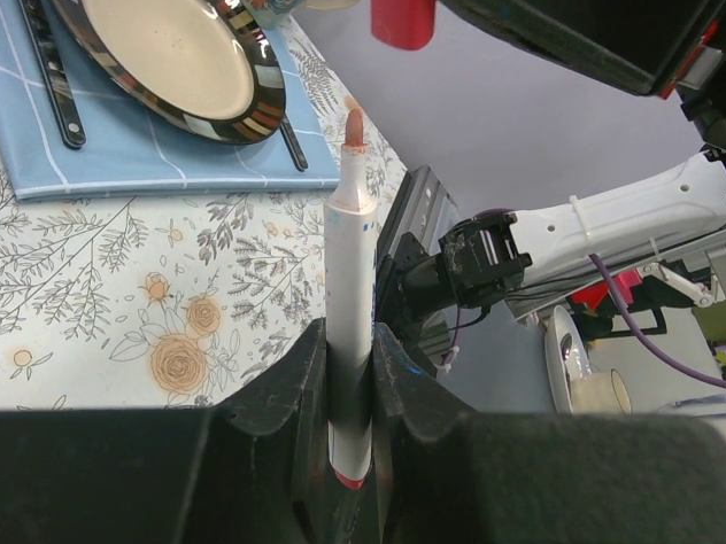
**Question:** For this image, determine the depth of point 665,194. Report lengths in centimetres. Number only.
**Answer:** 41.8

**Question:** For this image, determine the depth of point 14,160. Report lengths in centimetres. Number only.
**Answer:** 25.9

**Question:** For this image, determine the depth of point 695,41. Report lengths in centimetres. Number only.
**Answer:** 11.2

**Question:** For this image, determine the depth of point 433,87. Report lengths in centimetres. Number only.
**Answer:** 67.1

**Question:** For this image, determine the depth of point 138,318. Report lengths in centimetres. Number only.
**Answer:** 28.7

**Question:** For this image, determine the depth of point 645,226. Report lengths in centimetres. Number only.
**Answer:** 42.4

